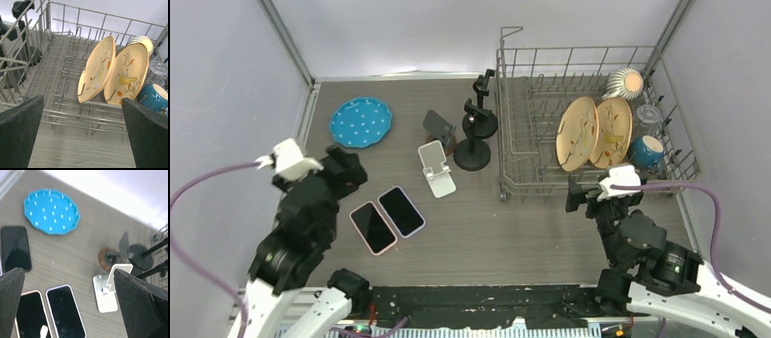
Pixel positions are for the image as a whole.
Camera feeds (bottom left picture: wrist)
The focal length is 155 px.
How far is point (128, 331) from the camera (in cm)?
11.3
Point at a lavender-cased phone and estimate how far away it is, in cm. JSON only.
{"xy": [65, 314], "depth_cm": 41.1}
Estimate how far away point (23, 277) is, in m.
0.15
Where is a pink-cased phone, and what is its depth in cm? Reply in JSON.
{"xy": [31, 319], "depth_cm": 37.6}
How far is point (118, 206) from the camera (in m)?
0.70
